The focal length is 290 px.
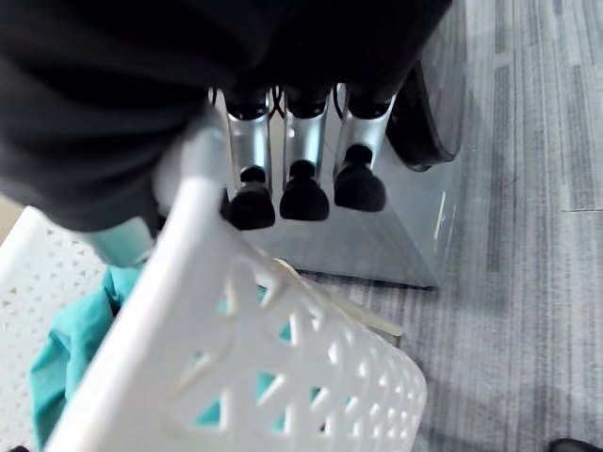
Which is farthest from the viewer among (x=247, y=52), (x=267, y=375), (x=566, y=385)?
(x=566, y=385)

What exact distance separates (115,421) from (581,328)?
0.653 meters

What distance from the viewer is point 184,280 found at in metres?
0.079

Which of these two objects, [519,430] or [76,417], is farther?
[519,430]

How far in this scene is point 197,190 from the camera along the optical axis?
8.3 cm

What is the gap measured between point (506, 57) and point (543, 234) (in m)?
0.492

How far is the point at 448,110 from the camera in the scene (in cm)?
39.9

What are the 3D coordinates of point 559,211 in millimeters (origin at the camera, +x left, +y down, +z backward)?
(-499, -60, -557)

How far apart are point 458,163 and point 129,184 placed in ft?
2.481

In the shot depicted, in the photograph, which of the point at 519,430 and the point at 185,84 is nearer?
the point at 185,84

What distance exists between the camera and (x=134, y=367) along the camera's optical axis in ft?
0.233

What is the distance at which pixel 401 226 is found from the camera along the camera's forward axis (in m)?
0.413

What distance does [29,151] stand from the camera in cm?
5.5

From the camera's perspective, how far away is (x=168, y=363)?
7.7 centimetres

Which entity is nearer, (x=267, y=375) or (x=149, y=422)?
(x=149, y=422)

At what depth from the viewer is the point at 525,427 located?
1.502 feet

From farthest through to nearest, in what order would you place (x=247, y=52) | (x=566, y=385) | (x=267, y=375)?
(x=566, y=385), (x=267, y=375), (x=247, y=52)

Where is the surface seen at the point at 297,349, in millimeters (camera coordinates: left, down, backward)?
(-1, 44, -121)

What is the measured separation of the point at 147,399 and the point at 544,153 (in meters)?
0.805

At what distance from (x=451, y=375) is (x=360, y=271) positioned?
246mm

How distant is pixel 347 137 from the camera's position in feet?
0.381

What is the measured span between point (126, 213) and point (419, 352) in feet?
1.987

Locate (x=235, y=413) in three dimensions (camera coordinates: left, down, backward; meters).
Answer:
(0.019, 0.055, -0.095)
